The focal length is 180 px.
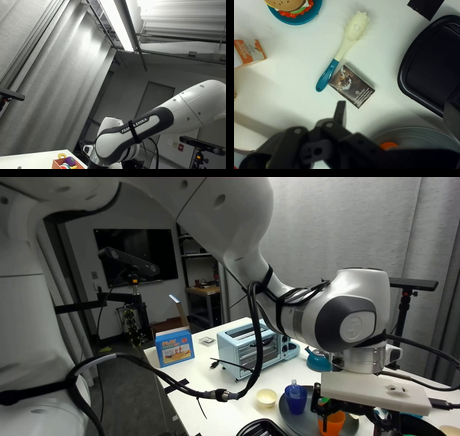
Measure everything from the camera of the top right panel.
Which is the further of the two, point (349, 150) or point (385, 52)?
point (385, 52)

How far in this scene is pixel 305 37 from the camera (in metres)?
0.330

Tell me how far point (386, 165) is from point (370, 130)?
30.4 centimetres

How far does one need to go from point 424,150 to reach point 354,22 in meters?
0.251

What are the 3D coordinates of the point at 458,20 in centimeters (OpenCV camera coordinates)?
(18.1, -10.5, 28.2)

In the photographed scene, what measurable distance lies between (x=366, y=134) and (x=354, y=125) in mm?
33

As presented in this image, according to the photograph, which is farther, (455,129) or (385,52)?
(385,52)

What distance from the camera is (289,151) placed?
94 mm

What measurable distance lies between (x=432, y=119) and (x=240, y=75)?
15.09 inches

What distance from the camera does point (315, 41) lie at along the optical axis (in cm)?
33.1

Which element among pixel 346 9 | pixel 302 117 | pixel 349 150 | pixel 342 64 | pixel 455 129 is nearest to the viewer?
pixel 349 150

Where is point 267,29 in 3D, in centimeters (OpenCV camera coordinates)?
(-14.1, -9.9, 33.2)

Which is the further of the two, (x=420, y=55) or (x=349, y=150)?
(x=420, y=55)

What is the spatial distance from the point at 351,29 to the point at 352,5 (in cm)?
4.3

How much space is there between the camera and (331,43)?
0.329 meters

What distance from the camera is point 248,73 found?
359 mm

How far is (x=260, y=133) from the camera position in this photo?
0.393m

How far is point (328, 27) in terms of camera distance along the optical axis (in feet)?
1.057

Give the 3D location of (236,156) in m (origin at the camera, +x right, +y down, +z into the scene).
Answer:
(-0.185, 0.122, 0.319)

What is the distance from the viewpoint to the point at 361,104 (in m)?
0.335

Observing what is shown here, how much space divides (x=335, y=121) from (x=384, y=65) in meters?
0.231

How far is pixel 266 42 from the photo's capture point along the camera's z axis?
13.33 inches

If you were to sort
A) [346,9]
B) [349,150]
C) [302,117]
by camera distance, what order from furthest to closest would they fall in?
[302,117] → [346,9] → [349,150]
